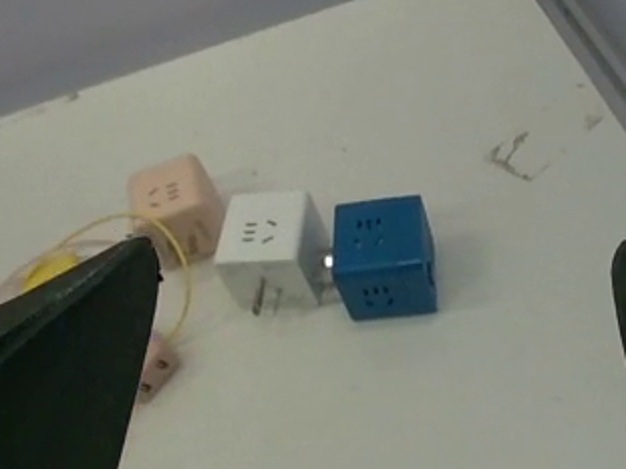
If the gripper were lined up over the blue cube @ (x=383, y=256) but meant to reach the smooth white cube @ (x=266, y=244), which way should it shift in the image, left or right?
left
Would pushing the blue cube @ (x=383, y=256) away from the smooth white cube @ (x=266, y=244) send it rightward in this image?
yes
